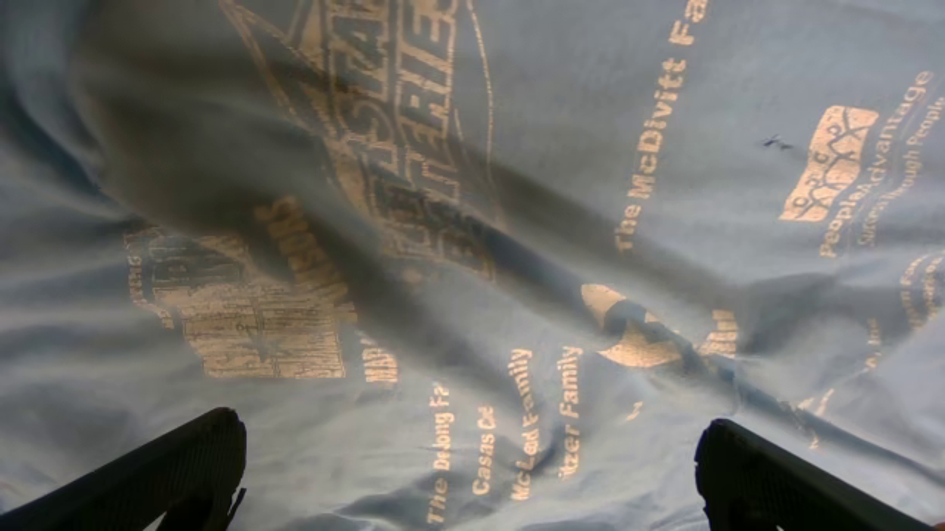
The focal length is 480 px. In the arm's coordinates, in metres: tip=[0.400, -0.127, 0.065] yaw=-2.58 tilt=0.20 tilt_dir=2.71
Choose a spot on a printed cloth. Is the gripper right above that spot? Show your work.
Printed cloth: pixel (488, 252)
Spot straight below the gripper: (447, 245)
Gap right in the picture ≈ 0.013 m
Gap up in the picture ≈ -0.004 m
Picture right, in the arm's axes = (cos(yaw), sin(yaw)) = (cos(-2.58), sin(-2.58)) = (-0.846, -0.533)
Picture up, in the arm's axes = (-sin(yaw), cos(yaw)) = (0.533, -0.846)
Move = gap right · picture right + gap up · picture up = 0.013 · (-0.846, -0.533) + (-0.004) · (0.533, -0.846) = (-0.013, -0.004) m
Target = tip + move = (0.400, -0.127) + (-0.013, -0.004) = (0.387, -0.131) m
Length of the move = √((-0.013)² + (-0.004)²) = 0.014 m
Lined up (within 0.02 m)? 0.014 < 0.02, so yes
